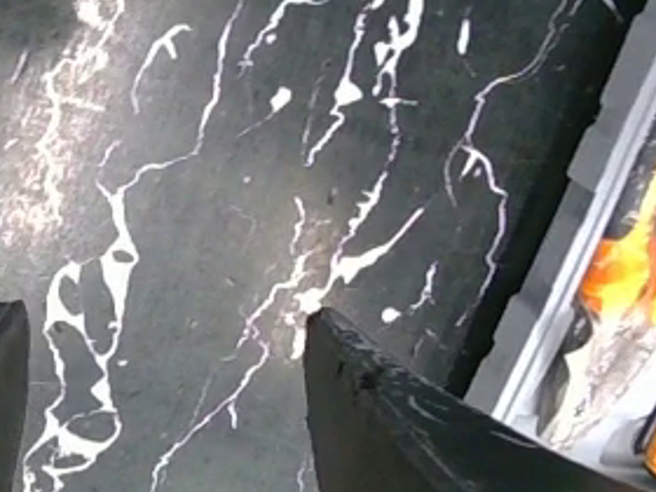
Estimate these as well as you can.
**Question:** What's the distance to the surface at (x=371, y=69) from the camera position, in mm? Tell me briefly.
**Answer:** The depth of the surface at (x=371, y=69) is 274 mm.

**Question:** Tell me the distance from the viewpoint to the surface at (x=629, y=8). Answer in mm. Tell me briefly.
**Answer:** The z-distance from the camera to the surface at (x=629, y=8) is 301 mm.

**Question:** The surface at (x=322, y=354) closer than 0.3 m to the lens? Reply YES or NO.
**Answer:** YES

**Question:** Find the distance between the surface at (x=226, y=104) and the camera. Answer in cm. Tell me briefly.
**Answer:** The surface at (x=226, y=104) is at a depth of 26 cm.

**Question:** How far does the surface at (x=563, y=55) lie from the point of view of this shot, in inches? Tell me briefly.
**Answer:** The surface at (x=563, y=55) appears at a camera distance of 12 in.

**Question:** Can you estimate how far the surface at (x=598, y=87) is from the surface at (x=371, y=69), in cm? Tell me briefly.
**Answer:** A string stretched from the surface at (x=371, y=69) to the surface at (x=598, y=87) would measure 8 cm.

